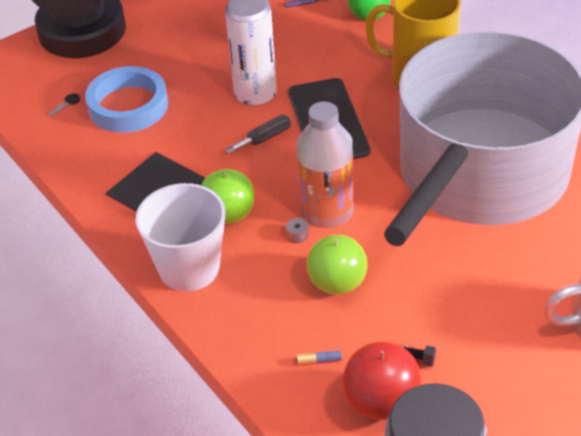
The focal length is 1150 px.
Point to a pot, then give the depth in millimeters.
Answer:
(487,112), 1386 millimeters

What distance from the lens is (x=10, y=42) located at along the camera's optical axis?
1.54m

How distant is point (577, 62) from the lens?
2.52m

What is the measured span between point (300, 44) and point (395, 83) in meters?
0.15

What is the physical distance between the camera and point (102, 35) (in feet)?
4.89

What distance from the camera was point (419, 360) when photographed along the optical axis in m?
1.13

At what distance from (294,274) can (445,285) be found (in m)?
0.16

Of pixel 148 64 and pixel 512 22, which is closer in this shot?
pixel 148 64

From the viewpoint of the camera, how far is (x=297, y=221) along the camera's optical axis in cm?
125.8

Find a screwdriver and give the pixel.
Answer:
[262,133]

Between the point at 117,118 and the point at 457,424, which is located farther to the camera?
the point at 117,118

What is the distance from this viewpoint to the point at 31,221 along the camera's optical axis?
226.1 centimetres

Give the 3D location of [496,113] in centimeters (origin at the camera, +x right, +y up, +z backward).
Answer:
(24.7, 12.5, -138.3)

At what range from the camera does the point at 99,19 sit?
150.4cm

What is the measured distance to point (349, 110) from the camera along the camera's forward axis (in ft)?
4.57

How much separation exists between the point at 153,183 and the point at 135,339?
0.77 metres

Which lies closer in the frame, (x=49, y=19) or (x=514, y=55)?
(x=514, y=55)

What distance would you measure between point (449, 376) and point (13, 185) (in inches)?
56.13

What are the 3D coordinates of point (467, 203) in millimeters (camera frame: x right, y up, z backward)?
(191, 15, -1243)
